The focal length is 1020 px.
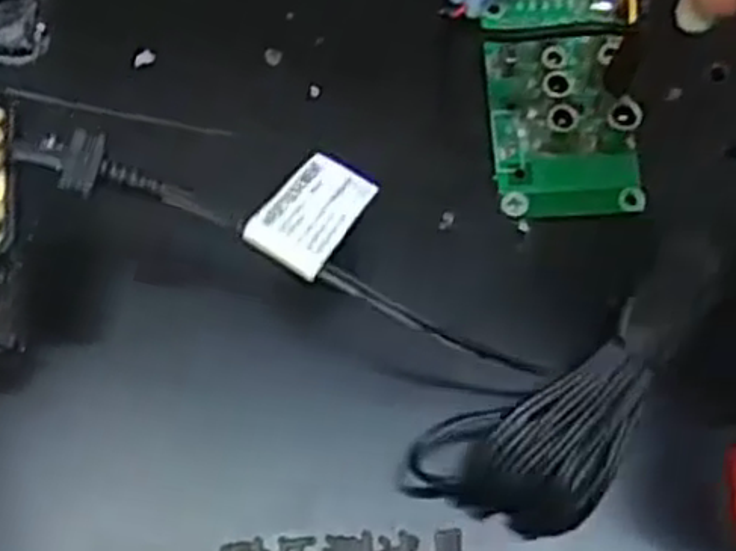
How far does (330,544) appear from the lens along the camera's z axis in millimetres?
248

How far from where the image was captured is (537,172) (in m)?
0.284

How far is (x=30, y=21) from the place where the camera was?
29.2 centimetres

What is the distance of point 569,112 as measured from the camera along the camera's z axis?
0.276 m

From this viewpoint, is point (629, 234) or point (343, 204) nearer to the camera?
point (343, 204)

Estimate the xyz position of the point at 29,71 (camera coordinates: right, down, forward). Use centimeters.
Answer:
(-9.7, -5.8, 29.1)

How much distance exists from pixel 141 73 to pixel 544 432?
0.496 feet

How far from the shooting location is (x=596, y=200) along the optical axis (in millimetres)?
283

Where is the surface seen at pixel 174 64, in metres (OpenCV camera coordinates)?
(-0.056, -0.061, 0.293)

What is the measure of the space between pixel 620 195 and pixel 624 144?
1.5 centimetres

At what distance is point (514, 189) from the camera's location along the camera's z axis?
28.2cm

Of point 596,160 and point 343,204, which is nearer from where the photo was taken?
point 343,204

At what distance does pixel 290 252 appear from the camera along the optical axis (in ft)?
0.733

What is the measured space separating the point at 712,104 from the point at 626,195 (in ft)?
0.139

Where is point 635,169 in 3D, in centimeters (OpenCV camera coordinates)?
(7.5, -3.0, 28.7)

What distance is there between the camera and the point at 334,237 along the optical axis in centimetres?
23.4

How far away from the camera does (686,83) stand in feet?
0.983

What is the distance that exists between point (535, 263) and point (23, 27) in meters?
0.159

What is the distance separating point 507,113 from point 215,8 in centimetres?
9.3

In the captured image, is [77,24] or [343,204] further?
[77,24]
